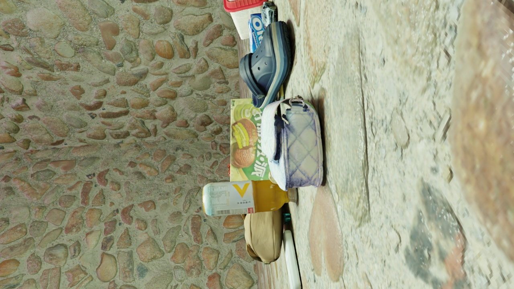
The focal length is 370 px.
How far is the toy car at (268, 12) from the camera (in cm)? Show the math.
Edges: (266, 1), (266, 27)
True size ≈ 6.1 cm
Size in pixels = 27 - 1 = 26 px
Depth = focal length * true size / size in pixels = 370 * 6.1 / 26 = 86.8 cm
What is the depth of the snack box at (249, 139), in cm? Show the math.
Edges: (248, 98), (250, 180)
True size ≈ 19.7 cm
Size in pixels = sqrt((250 - 248)^2 + (180 - 98)^2) = 82 px
Depth = focal length * true size / size in pixels = 370 * 19.7 / 82 = 88.9 cm
